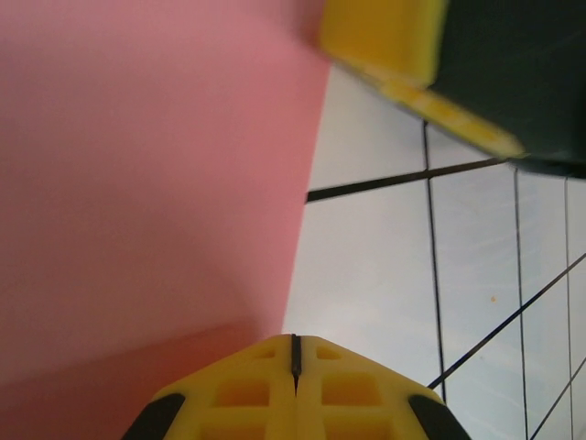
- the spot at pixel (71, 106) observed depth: 7.8 cm.
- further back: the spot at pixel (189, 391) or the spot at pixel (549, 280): The spot at pixel (549, 280).
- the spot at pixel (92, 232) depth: 8.1 cm.
